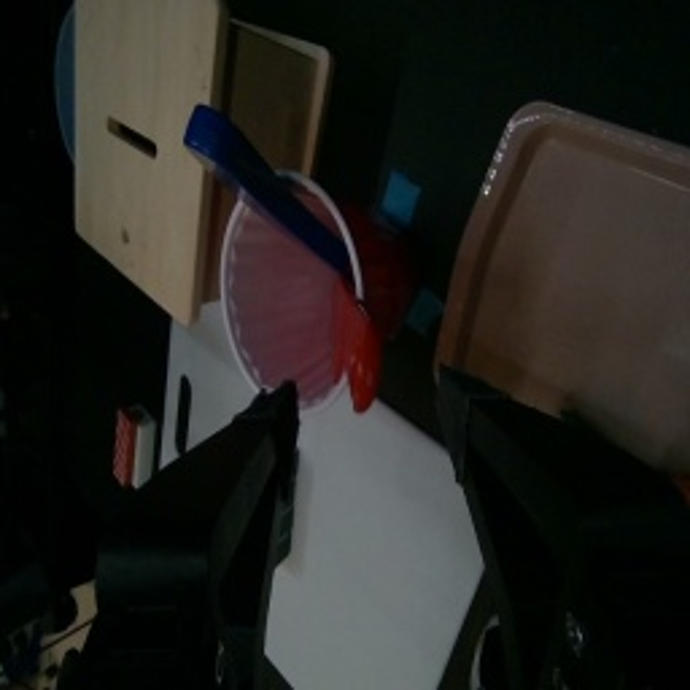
[request] At what distance from the camera does the point at column 621, row 303 appear?
Options: 14 inches | 9 inches
[reply] 9 inches
[request] At what distance from the camera does the point at column 446, row 322 appear?
Options: 22 inches | 11 inches
[reply] 11 inches
[request] At what distance from the camera does the point at column 144, row 591 appear? A rough figure will do.
[reply] 3 inches.
[request] At what distance from the camera does the point at column 273, row 206 appear?
Options: 5 inches | 8 inches
[reply] 8 inches
[request] At what distance from the camera does the point at column 680, row 375 appear?
Options: 3 inches | 8 inches | 15 inches | 5 inches
[reply] 8 inches
[request] At what distance from the camera does the point at column 497, row 448 appear?
Options: 4 inches | 2 inches | 1 inch
[reply] 4 inches
